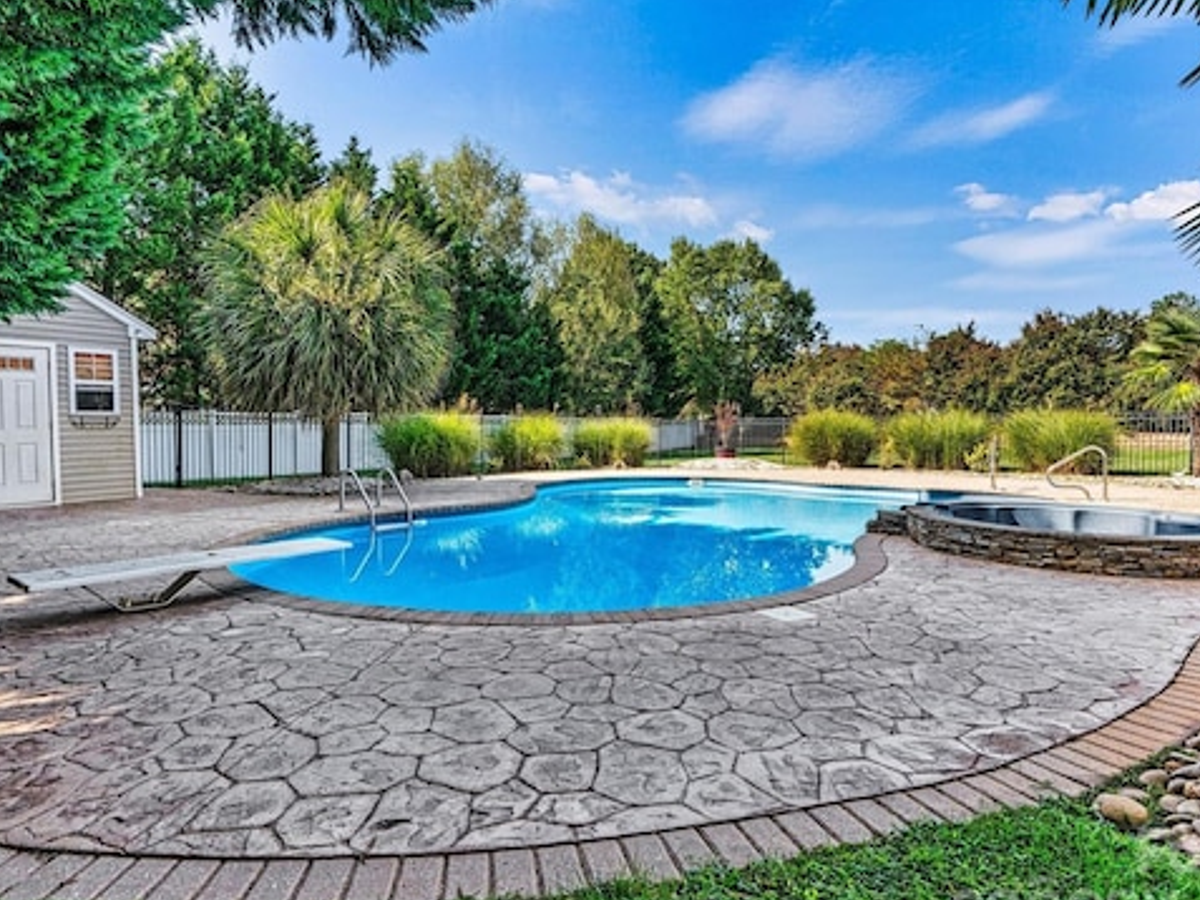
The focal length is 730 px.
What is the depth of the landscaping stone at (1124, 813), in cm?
228.5
